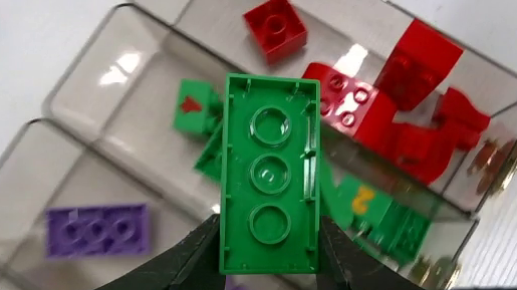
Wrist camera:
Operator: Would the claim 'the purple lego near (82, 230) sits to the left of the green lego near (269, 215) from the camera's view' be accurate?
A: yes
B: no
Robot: A
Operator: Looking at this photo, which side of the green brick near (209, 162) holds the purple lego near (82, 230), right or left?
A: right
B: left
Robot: B
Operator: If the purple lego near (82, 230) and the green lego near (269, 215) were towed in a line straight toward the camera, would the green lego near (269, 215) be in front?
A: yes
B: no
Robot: A
